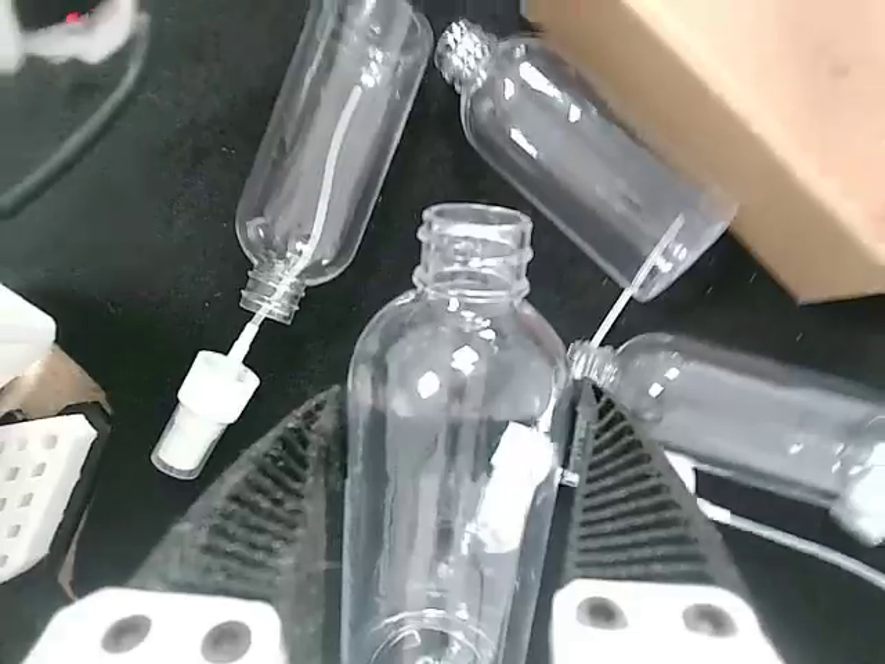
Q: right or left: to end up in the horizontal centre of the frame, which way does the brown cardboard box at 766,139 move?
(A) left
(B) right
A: A
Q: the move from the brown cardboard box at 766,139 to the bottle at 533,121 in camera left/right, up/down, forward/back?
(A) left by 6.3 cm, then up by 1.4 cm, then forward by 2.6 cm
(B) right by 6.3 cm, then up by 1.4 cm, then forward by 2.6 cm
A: A
